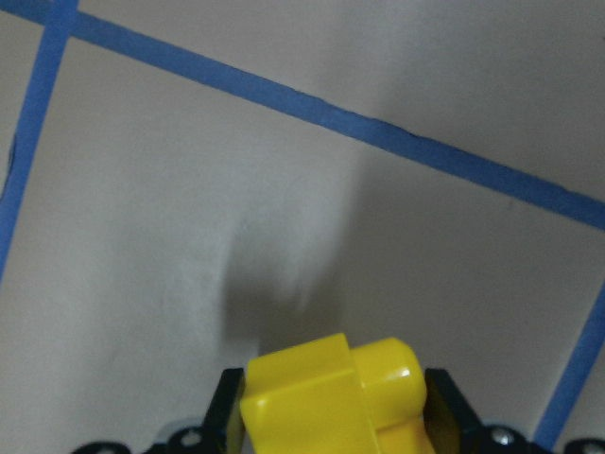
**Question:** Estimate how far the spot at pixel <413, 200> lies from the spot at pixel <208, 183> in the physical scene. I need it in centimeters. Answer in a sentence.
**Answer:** Measured in 3D, the distance from the spot at pixel <208, 183> to the spot at pixel <413, 200> is 8.2 centimetres.

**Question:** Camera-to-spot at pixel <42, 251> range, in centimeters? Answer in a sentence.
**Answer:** The camera sees the spot at pixel <42, 251> at a depth of 18.0 centimetres.

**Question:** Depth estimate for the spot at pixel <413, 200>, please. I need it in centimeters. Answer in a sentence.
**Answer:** The camera depth at the spot at pixel <413, 200> is 17.3 centimetres.

